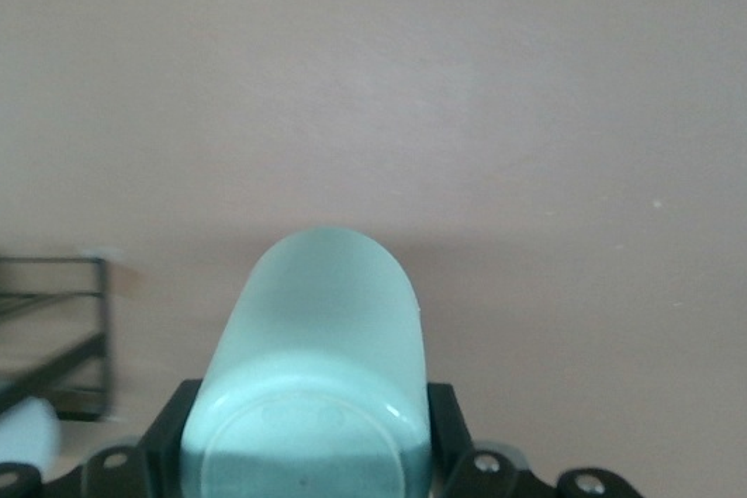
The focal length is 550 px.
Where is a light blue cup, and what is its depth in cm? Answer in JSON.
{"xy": [307, 439], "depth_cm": 11.7}
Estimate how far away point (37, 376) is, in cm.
34.5
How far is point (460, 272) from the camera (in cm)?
42.0
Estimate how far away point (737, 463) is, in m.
0.42
